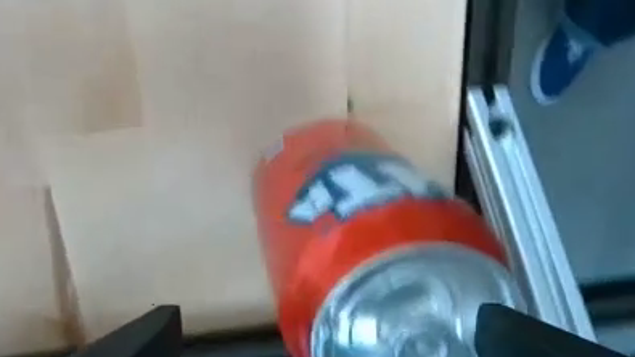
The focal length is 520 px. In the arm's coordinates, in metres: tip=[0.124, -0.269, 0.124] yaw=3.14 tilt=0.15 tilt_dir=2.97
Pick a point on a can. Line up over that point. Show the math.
Can: at (381, 251)
Where the gripper would land: (311, 276)
Error right in the picture ≈ 0.016 m
Error up in the picture ≈ 0.009 m
Picture right, in the arm's axes = (cos(yaw), sin(yaw)) = (cos(3.14), sin(3.14)) = (-1.000, 0.002)
Picture up, in the arm's axes = (-sin(yaw), cos(yaw)) = (-0.002, -1.000)
Move = error right × picture right + error up × picture up = 0.016 × (-1.000, 0.002) + 0.009 × (-0.002, -1.000) = (-0.016, -0.009) m
Goal = tip + move = (0.124, -0.269) + (-0.016, -0.009) = (0.108, -0.278) m
Length of the move = √((-0.016)² + (-0.009)²) = 0.018 m
Already lined up (within 0.02 m)? 0.018 < 0.02, so yes
